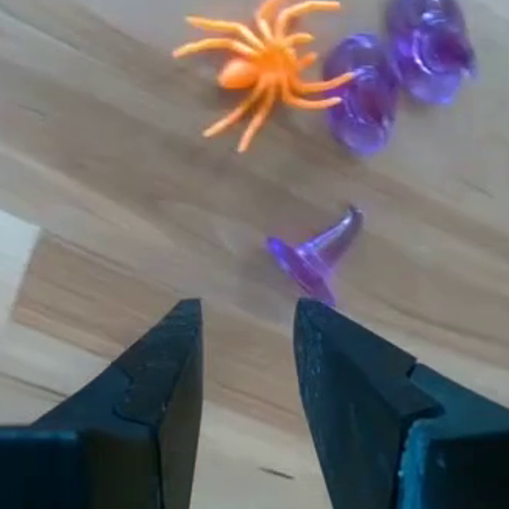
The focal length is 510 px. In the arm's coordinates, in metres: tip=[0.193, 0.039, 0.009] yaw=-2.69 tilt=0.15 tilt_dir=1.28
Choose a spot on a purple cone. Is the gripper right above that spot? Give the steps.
Purple cone: pixel (313, 256)
Where the gripper would land: (258, 267)
Error right in the picture: about 0.013 m
Error up in the picture: about 0.004 m
Picture right, in the arm's axes = (cos(yaw), sin(yaw)) = (cos(-2.69), sin(-2.69)) = (-0.900, -0.436)
Picture up, in the arm's axes = (-sin(yaw), cos(yaw)) = (0.436, -0.900)
Move = error right * picture right + error up * picture up = 0.013 * (-0.900, -0.436) + 0.004 * (0.436, -0.900) = (-0.010, -0.009) m
Target = tip + move = (0.193, 0.039) + (-0.010, -0.009) = (0.183, 0.030) m
Length of the move = sqrt((-0.010)^2 + (-0.009)^2) = 0.013 m
Lined up (within 0.02 m)? 0.013 < 0.02, so yes
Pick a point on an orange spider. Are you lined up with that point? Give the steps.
Orange spider: pixel (263, 60)
Where the gripper would land: (258, 267)
Error right in the picture: about -0.001 m
Error up in the picture: about 0.051 m
Picture right, in the arm's axes = (cos(yaw), sin(yaw)) = (cos(-2.69), sin(-2.69)) = (-0.900, -0.436)
Picture up, in the arm's axes = (-sin(yaw), cos(yaw)) = (0.436, -0.900)
Move = error right * picture right + error up * picture up = -0.001 * (-0.900, -0.436) + 0.051 * (0.436, -0.900) = (0.023, -0.045) m
Target = tip + move = (0.193, 0.039) + (0.023, -0.045) = (0.216, -0.006) m
Length of the move = sqrt(0.023^2 + (-0.045)^2) = 0.051 m
Lined up (within 0.02 m)? 0.051 >= 0.02, so no
